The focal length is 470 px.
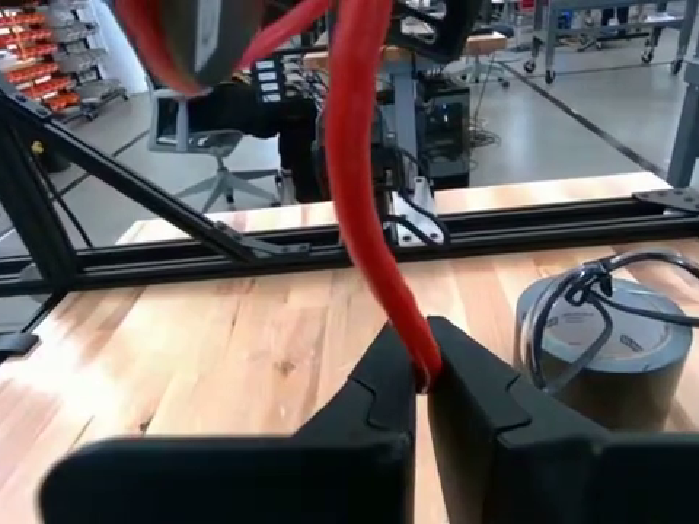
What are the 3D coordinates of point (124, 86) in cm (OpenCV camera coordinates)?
(-228.8, -178.7, 487.8)

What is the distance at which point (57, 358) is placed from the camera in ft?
1.516

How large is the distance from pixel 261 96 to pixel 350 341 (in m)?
1.817

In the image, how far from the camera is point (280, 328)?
460mm

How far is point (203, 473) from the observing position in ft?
0.115

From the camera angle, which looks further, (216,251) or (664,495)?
(216,251)

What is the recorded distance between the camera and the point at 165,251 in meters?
0.586

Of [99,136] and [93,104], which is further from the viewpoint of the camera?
[93,104]

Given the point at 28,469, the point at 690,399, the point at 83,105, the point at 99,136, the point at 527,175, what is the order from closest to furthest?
the point at 690,399, the point at 28,469, the point at 527,175, the point at 99,136, the point at 83,105

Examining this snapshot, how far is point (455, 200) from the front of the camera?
2.121 ft

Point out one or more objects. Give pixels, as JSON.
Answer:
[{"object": "single red strand", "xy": [417, 351]}]

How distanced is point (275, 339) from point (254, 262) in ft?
0.411

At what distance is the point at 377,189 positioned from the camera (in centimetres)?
48.4

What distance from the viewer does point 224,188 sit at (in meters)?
2.645

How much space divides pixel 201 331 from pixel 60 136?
0.777 feet

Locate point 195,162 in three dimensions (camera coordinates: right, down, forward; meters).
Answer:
(-1.016, -0.661, 3.172)

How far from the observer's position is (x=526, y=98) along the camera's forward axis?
12.866 ft

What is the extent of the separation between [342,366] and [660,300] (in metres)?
0.242
